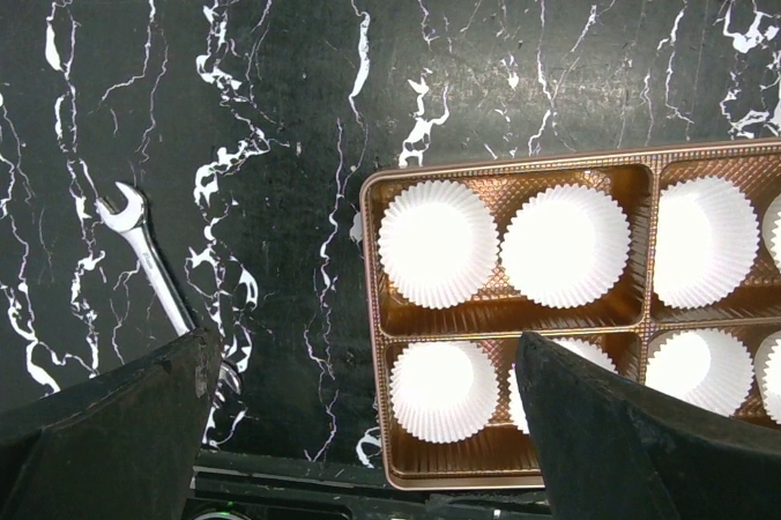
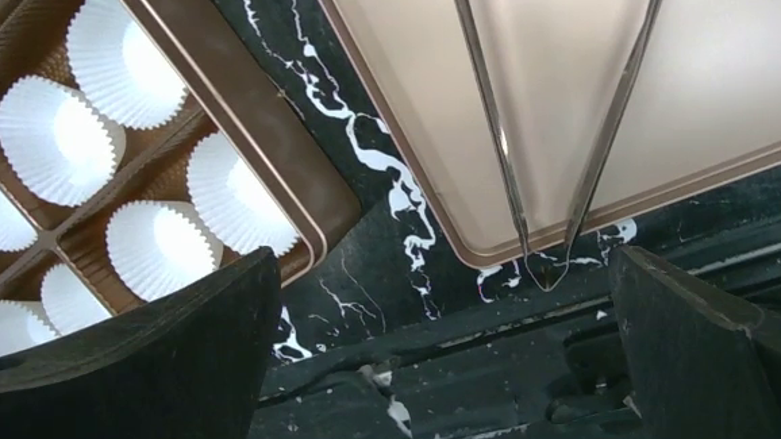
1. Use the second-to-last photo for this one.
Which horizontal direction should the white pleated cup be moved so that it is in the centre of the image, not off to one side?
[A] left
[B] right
A
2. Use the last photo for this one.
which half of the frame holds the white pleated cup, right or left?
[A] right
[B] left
B
